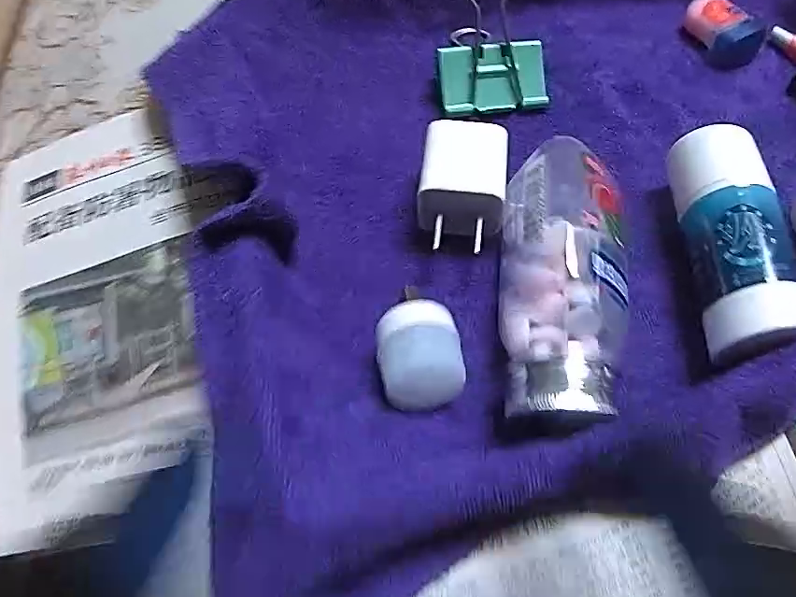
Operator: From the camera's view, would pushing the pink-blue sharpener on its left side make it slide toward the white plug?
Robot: no
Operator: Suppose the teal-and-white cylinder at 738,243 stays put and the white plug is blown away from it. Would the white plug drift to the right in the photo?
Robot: no
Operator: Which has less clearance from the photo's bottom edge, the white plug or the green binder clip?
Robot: the white plug
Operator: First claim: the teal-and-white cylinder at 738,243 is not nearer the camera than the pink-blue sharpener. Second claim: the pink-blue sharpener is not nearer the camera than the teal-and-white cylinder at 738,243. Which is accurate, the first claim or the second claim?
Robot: the second claim
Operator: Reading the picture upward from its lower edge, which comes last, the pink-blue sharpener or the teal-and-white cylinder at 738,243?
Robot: the pink-blue sharpener
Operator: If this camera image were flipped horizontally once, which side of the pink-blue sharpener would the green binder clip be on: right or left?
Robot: right
